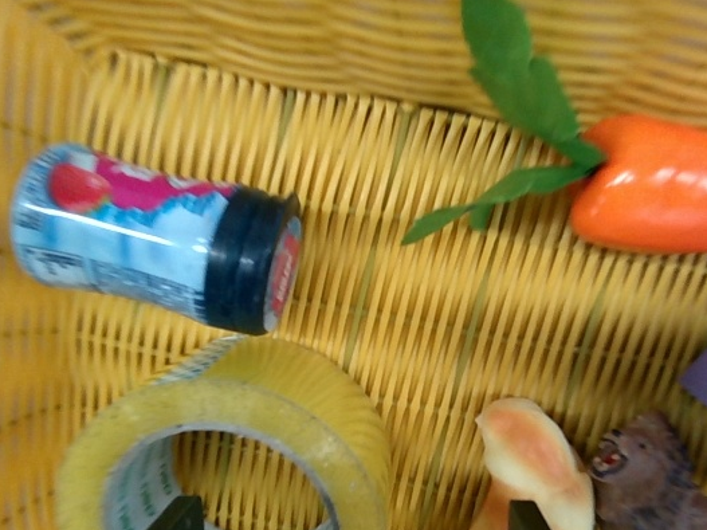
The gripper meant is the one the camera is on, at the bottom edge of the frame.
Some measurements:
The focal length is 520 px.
> Depth to the toy lion located at (680, 515), please.
[1] 0.033m [2] 0.058m [3] 0.104m [4] 0.184m
4
> Determine if the end effector, advanced 0.05m along its pointing direction, would still be short of the tape located at (231, 502).
[1] No [2] Yes
2
> How far is the tape located at (231, 502) laterally from where the fingertips are?
[1] 0.061m to the right [2] 0.061m to the left
2
> In the end effector's frame, where vertically is the toy lion located at (680, 515) compared with the gripper's line of pointing (metres)?
0.012m down
